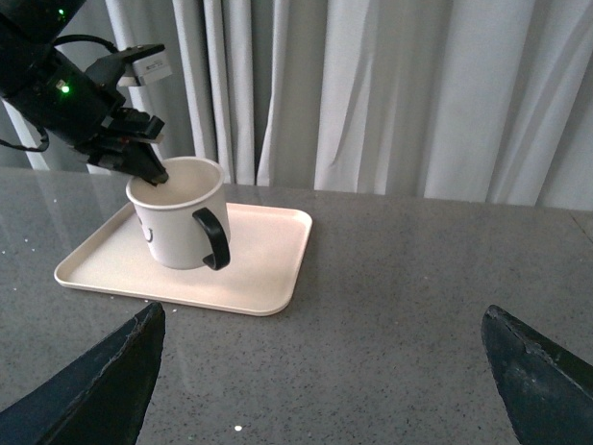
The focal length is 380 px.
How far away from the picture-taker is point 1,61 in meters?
0.276

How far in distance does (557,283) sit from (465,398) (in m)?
0.234

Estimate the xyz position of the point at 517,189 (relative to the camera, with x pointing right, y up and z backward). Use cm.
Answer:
(35.4, 5.2, -61.3)

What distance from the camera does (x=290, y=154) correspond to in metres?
0.674

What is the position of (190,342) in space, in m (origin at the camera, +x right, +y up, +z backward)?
(-0.108, -0.123, -0.389)

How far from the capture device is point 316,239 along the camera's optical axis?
1.806 feet

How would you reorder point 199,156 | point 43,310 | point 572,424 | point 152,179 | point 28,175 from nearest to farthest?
point 572,424 → point 152,179 → point 43,310 → point 199,156 → point 28,175

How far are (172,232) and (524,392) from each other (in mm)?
348

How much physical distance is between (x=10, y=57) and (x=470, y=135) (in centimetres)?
55.5

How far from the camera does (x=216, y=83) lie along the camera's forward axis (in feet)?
1.969

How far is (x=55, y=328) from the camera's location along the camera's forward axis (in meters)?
0.404

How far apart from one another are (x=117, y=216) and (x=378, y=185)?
1.396 feet

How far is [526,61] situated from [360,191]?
0.299 metres

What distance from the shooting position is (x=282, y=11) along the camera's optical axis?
528mm

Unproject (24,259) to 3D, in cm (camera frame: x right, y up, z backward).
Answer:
(-36.8, -4.9, -50.9)

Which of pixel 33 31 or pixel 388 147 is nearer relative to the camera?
pixel 33 31

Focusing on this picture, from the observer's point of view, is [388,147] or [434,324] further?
[388,147]

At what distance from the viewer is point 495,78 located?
1.695ft

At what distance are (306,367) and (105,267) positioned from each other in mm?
297

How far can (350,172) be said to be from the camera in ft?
2.125

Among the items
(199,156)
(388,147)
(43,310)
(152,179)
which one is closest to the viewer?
(152,179)

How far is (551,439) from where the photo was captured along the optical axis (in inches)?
3.00

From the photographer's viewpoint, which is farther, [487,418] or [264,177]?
[264,177]
